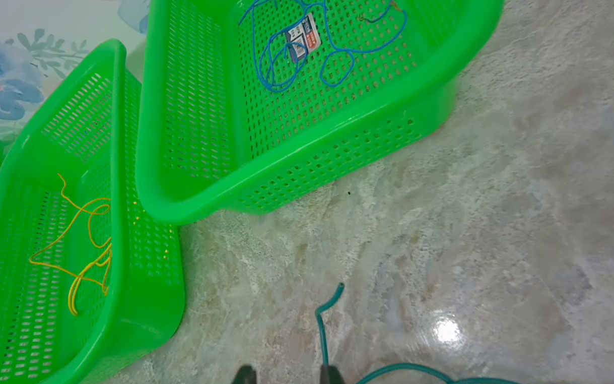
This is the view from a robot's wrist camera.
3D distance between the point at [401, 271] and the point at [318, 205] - 8.6 centimetres
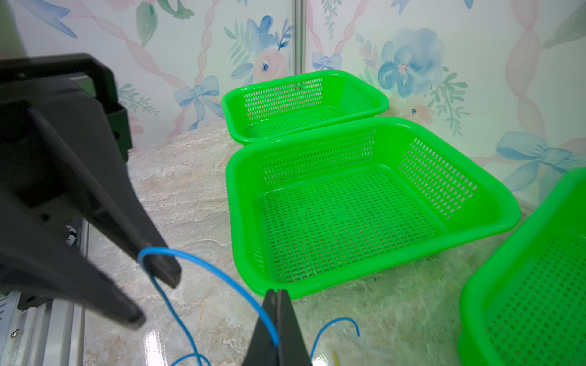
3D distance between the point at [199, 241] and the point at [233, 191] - 12.8 centimetres
